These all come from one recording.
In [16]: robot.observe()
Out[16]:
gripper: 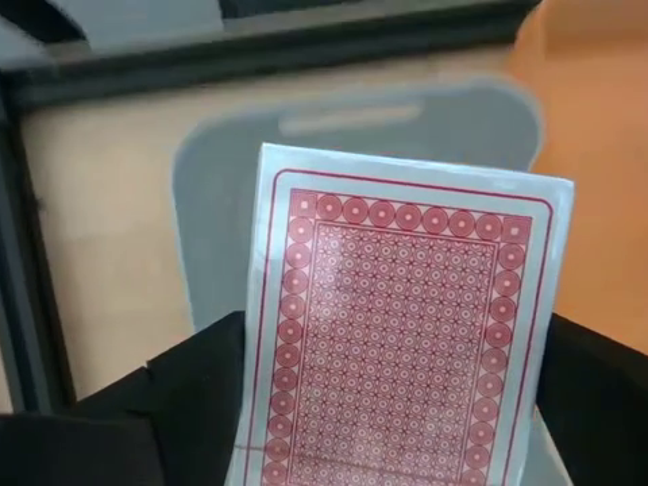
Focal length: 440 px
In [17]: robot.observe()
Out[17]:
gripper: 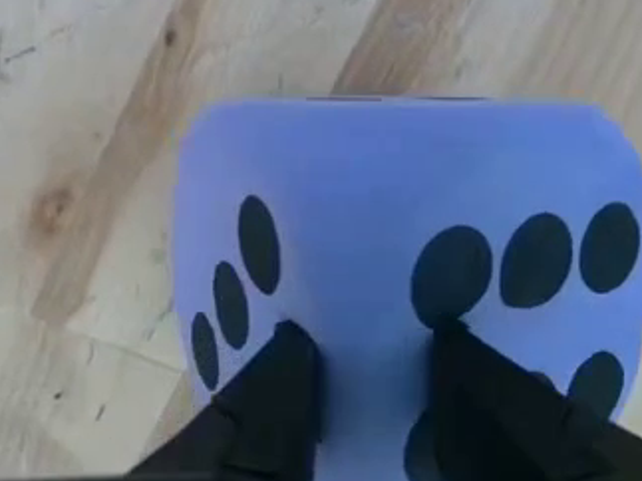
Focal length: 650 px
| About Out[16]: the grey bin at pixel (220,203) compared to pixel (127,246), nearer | the grey bin at pixel (220,203) |
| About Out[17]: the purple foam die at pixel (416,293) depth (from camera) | 0.09 meters |
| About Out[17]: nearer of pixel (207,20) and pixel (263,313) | pixel (263,313) |
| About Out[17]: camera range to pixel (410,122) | 0.10 meters |
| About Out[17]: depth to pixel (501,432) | 0.07 meters |
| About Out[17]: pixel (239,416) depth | 0.07 meters |
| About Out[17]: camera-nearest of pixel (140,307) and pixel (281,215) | pixel (281,215) |
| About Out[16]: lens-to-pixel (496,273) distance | 0.09 meters |
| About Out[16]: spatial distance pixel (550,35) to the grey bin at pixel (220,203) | 0.19 meters |
